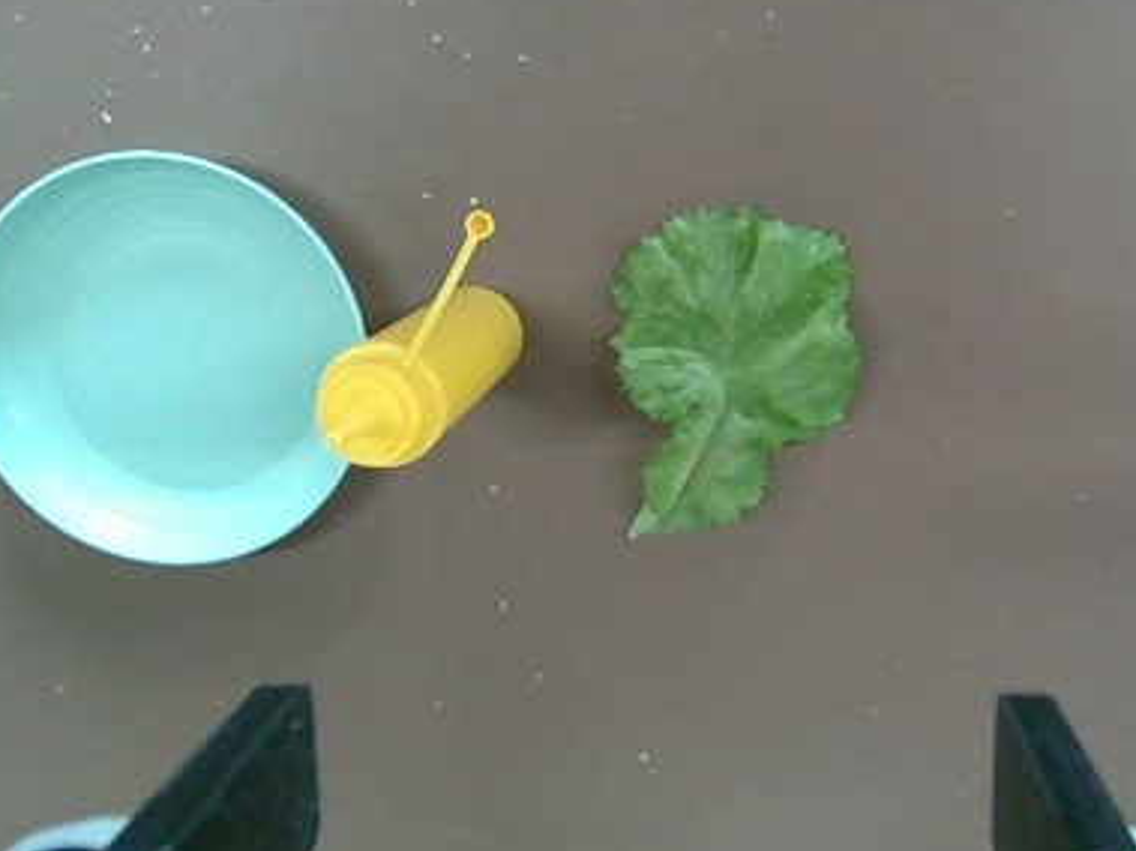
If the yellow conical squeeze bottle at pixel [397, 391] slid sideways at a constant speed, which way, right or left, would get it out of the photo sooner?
left
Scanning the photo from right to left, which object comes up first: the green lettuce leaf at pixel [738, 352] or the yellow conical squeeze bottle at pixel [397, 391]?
the green lettuce leaf
